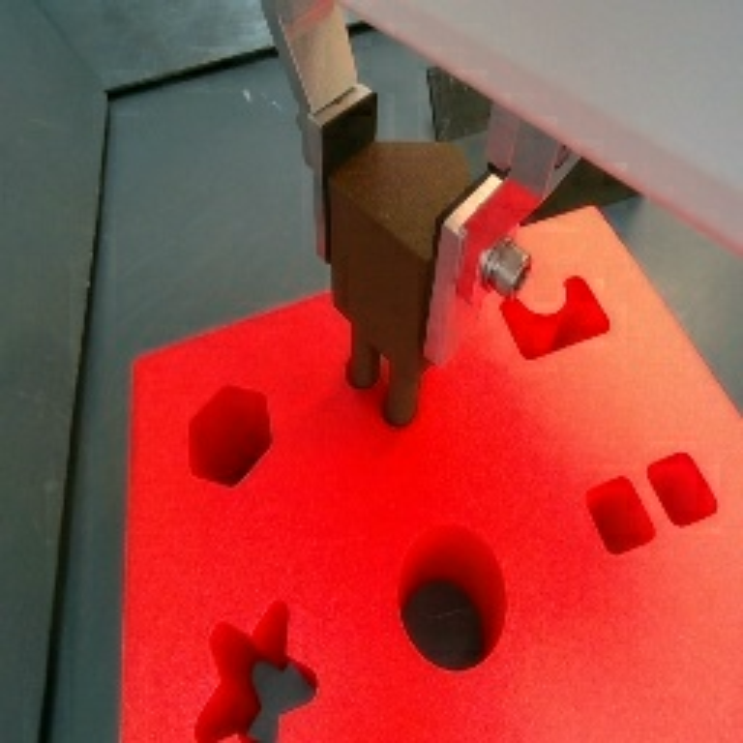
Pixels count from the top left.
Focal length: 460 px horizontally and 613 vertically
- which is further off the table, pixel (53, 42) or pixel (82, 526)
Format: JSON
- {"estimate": "pixel (53, 42)"}
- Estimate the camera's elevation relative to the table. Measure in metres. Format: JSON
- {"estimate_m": 0.202}
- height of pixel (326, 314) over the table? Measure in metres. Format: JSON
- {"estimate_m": 0.048}
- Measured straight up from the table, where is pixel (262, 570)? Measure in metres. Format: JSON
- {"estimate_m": 0.049}
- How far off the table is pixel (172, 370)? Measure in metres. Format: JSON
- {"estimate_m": 0.048}
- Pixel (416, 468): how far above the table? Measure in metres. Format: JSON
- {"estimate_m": 0.049}
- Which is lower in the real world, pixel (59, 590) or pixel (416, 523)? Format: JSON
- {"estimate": "pixel (59, 590)"}
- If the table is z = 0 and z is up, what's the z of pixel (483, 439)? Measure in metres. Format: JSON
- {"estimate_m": 0.049}
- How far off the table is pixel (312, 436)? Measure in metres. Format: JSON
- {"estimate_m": 0.048}
